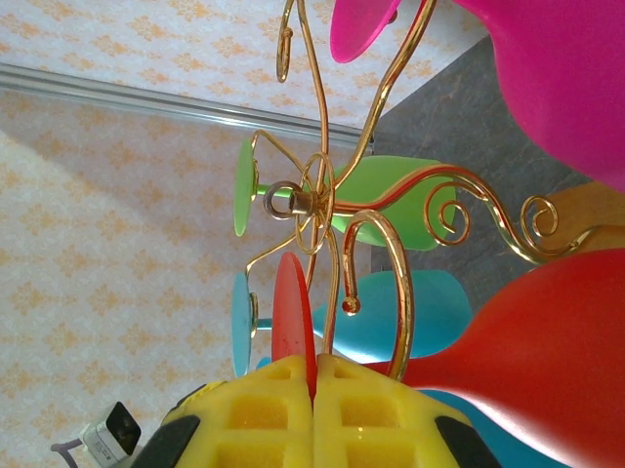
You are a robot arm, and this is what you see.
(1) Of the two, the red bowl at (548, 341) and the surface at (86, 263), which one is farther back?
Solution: the surface at (86, 263)
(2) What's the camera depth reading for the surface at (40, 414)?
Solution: ~66.8 cm
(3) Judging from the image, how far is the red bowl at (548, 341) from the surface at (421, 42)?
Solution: ~56.8 cm
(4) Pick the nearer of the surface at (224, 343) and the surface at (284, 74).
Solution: the surface at (284, 74)
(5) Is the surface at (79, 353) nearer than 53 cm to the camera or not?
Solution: no
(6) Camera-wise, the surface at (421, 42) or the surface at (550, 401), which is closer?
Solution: the surface at (550, 401)
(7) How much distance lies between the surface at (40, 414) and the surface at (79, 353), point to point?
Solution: ~11.5 cm
